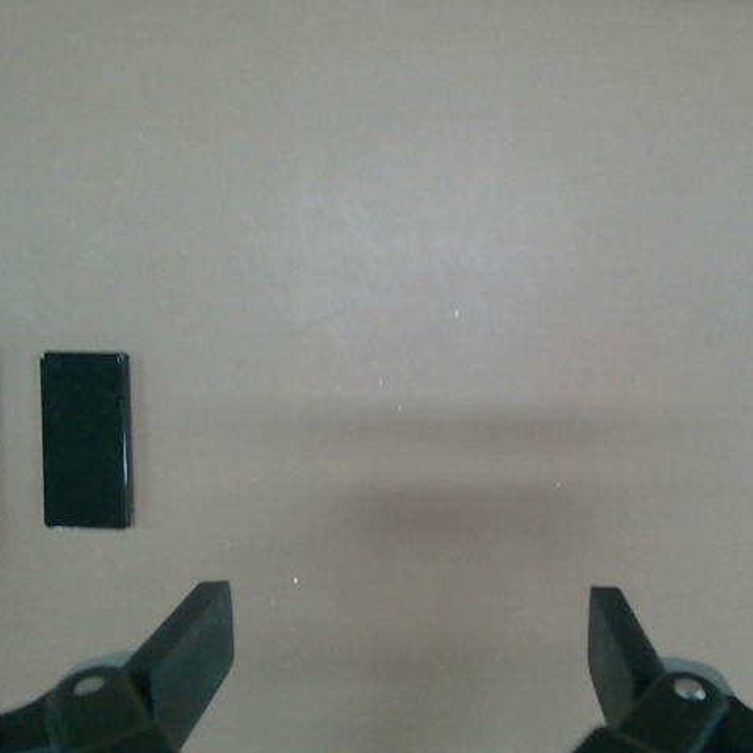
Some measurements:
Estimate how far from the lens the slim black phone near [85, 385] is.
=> 53 cm
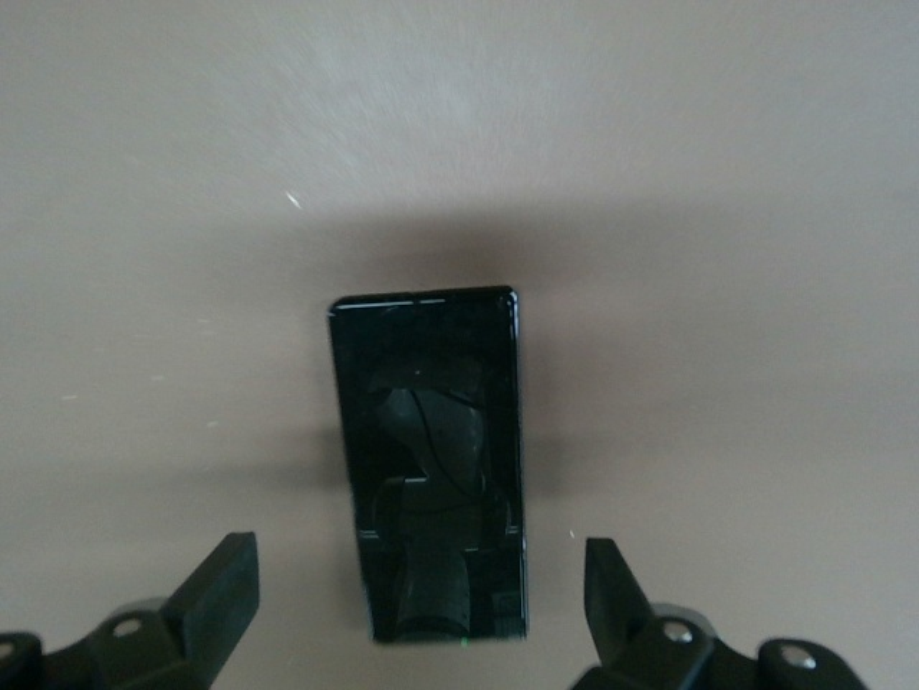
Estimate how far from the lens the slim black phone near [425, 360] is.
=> 21 cm
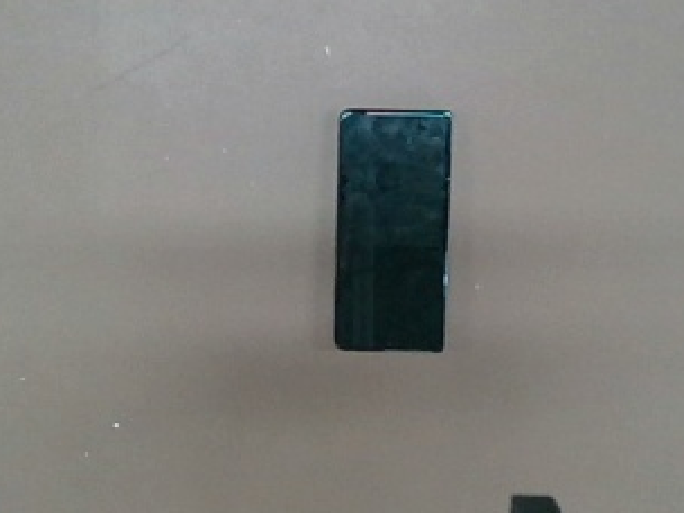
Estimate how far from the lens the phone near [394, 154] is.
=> 56 cm
